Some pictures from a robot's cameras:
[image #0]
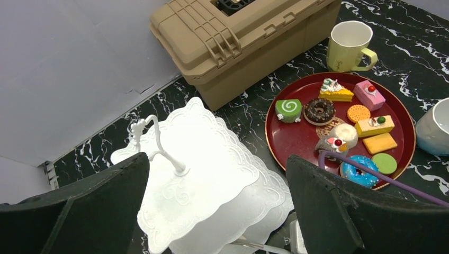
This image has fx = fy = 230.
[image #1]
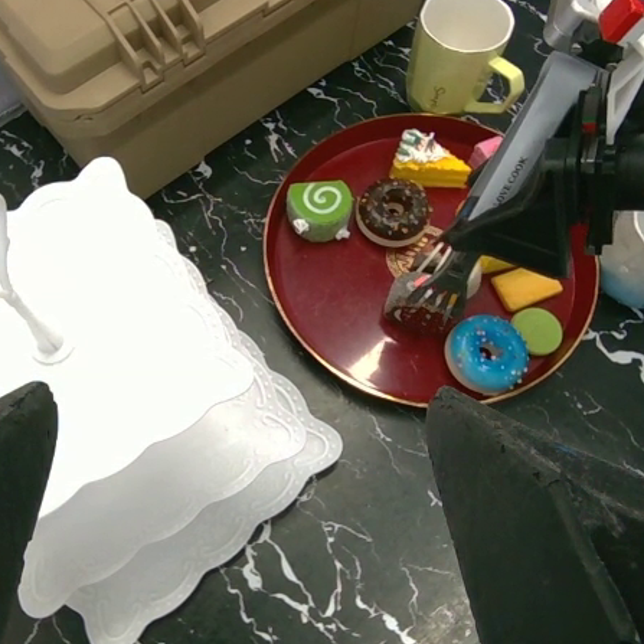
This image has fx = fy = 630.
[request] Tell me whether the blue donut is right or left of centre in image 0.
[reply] Right.
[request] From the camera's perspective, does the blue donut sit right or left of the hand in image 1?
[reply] Right.
